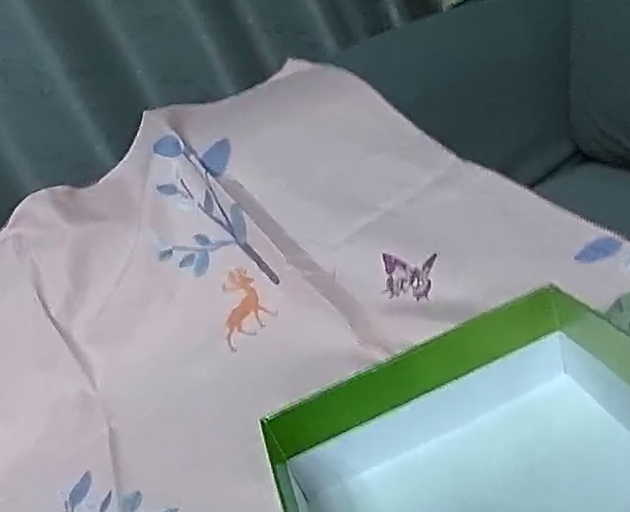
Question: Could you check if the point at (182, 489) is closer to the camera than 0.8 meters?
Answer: yep

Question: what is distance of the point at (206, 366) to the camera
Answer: around 54.6 centimeters

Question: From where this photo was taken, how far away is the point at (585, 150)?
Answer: around 70.3 centimeters

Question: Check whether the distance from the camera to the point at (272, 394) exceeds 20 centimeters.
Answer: yep

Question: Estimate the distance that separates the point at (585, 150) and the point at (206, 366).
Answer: around 52.9 centimeters

